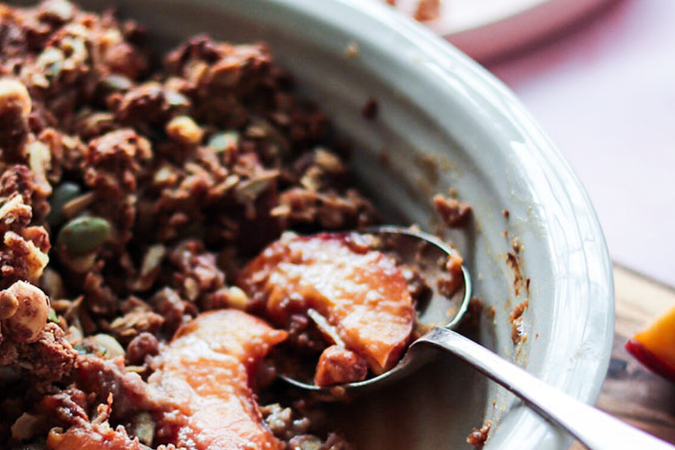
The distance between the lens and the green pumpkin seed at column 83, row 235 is 16.0in.
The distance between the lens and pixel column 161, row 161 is 17.0in.
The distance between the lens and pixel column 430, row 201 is 17.0in.
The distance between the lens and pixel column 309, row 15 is 17.7in.
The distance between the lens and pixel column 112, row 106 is 17.1in.
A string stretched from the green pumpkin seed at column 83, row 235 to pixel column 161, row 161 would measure 1.4in.
